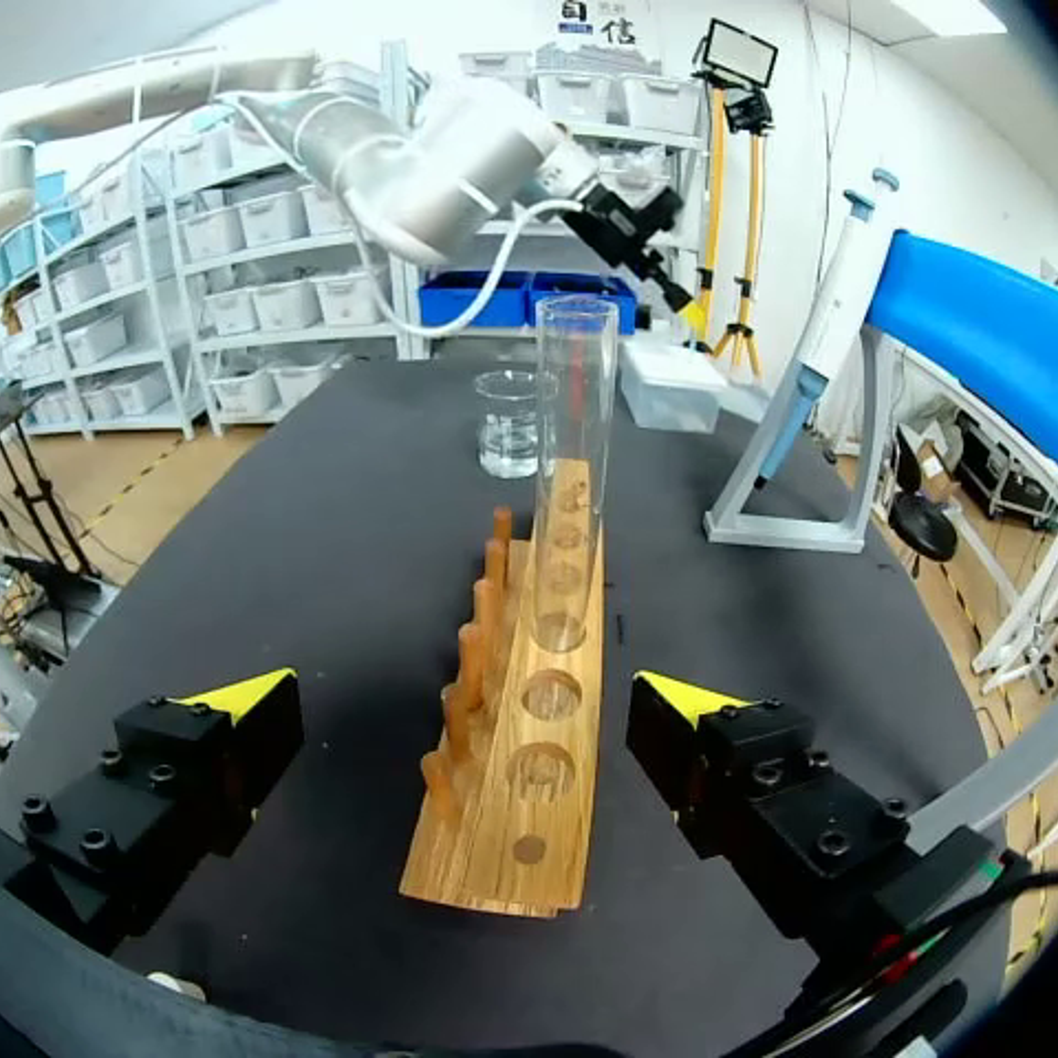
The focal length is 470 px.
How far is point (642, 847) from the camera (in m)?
0.167
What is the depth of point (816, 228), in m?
1.495
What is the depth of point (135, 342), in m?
2.475
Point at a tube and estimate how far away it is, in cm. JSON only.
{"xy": [574, 325], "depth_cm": 10.2}
